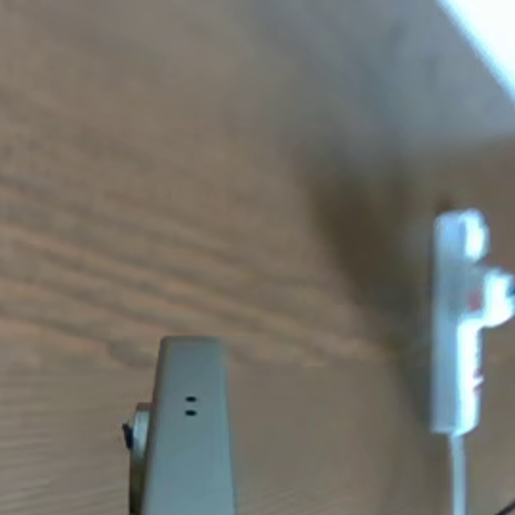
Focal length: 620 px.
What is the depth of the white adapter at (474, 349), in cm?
59.4
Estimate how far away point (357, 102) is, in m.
0.455
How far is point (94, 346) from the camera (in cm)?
26.6
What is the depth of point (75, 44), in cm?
25.5
